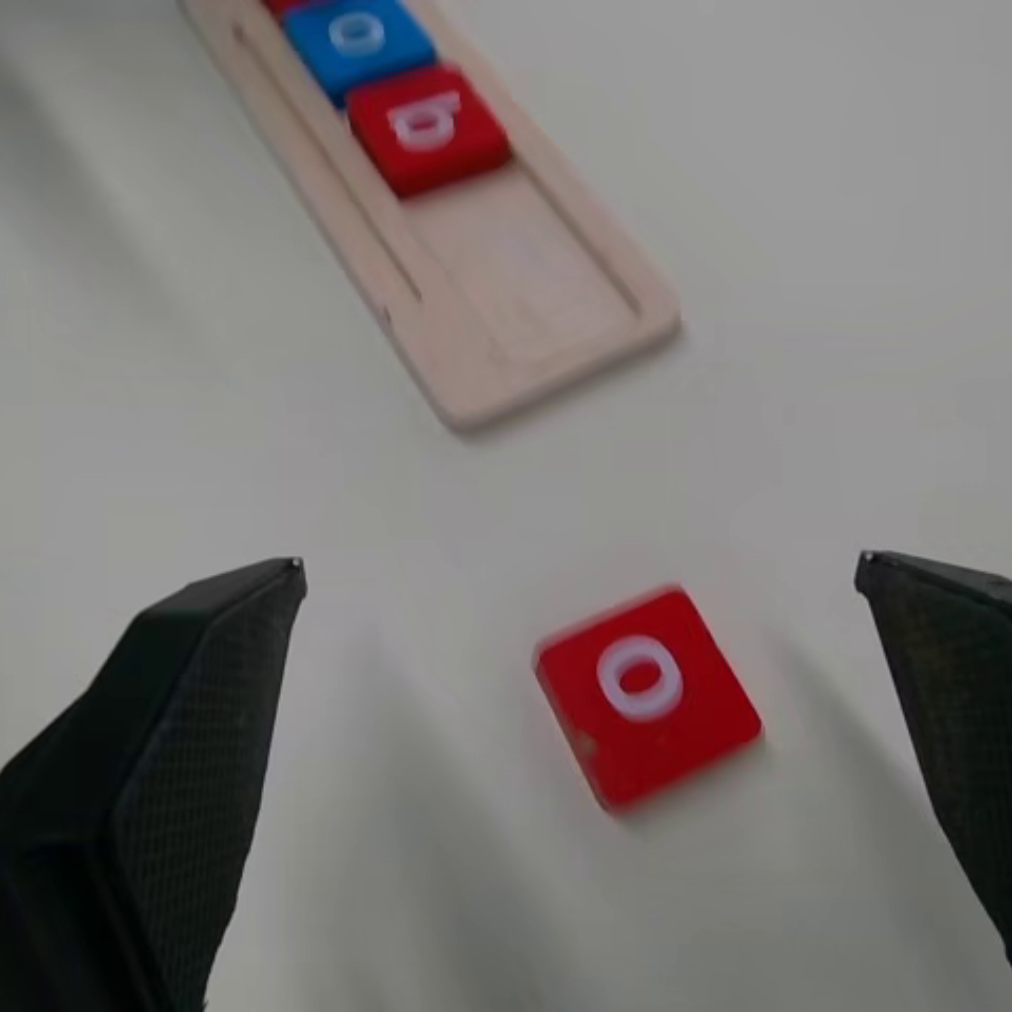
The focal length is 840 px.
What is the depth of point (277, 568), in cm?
10.0
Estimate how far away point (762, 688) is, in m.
0.162
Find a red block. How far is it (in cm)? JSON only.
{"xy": [650, 705], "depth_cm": 14.9}
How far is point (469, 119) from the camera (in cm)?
20.6
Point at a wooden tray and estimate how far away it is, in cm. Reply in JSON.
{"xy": [504, 285], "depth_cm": 19.6}
